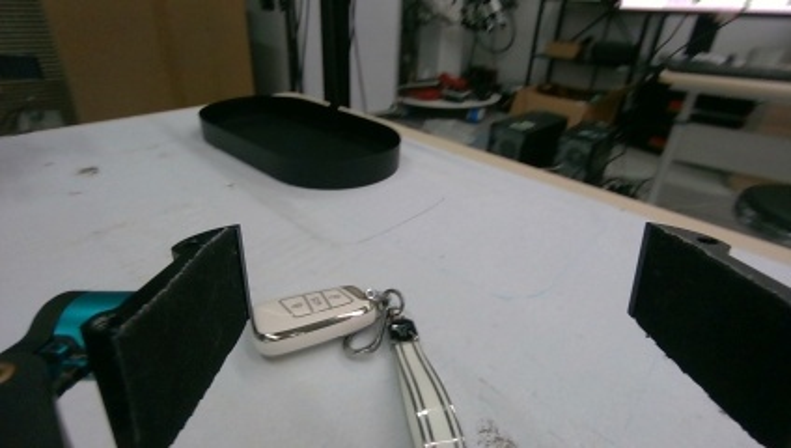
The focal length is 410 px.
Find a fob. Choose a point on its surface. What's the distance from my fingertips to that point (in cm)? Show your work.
Where the fingertips would meet: pixel (427, 247), depth ~ 11.2 cm
Fob: pixel (297, 322), depth ~ 21.6 cm
Ahead = object depth - fingertip depth = 21.6 - 11.2 = 10.4 cm
Right of the fingertips ~ -6.1 cm
Down from the fingertips ~ 4.6 cm
Straight-line distance = sqrt(ahead**2 + right**2 + down**2) = sqrt(10.4**2 + (-6.1)**2 + 4.6**2) = 12.9 cm
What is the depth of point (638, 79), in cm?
243.1
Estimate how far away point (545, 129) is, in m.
1.696
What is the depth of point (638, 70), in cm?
257.4
